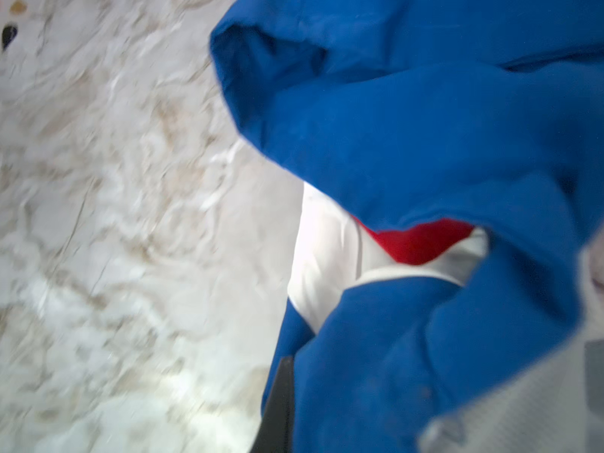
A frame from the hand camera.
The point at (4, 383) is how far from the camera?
0.243 m from the camera.
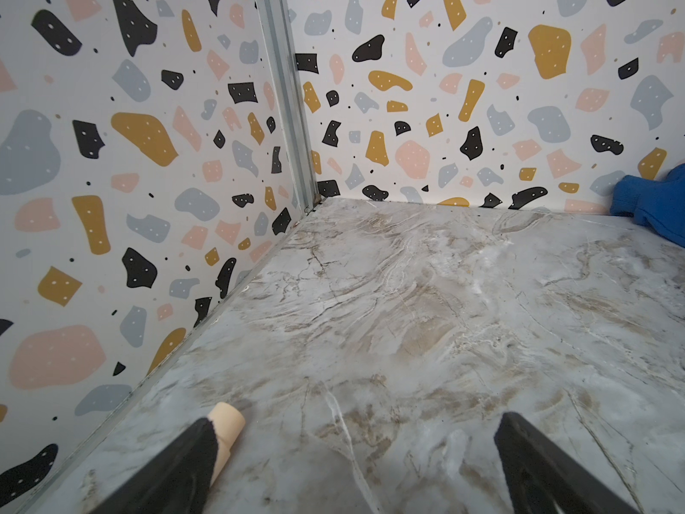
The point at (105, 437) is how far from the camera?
0.223 m from the camera.
